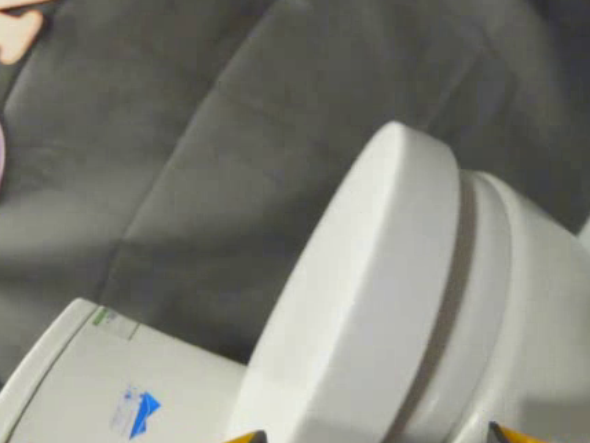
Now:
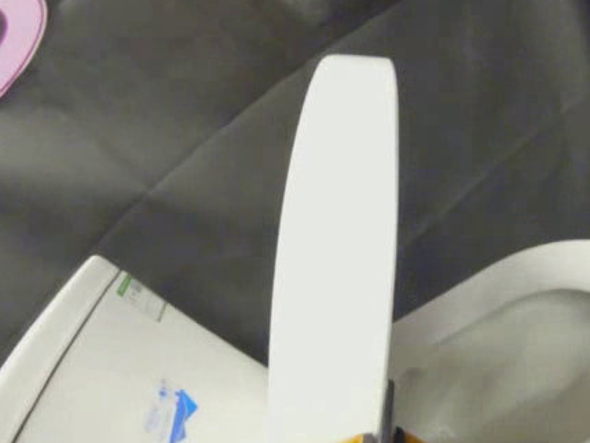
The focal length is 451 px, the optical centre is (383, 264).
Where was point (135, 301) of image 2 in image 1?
[109, 327]
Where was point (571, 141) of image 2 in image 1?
[518, 64]
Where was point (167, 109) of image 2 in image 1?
[117, 162]
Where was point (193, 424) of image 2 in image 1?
[154, 419]
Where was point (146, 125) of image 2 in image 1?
[107, 180]
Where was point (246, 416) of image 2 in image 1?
[212, 408]
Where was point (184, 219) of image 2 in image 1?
[165, 247]
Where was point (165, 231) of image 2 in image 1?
[154, 261]
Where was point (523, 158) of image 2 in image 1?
[468, 99]
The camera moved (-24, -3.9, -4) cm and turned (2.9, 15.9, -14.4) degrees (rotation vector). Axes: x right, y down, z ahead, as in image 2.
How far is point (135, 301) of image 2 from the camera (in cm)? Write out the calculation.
In image 1: (109, 327)
Lens distortion: too large to triangulate
Depth by eye ~ 43.6 cm
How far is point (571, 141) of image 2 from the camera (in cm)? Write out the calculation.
In image 1: (518, 64)
Lens distortion: too large to triangulate
Depth by eye ~ 78.4 cm
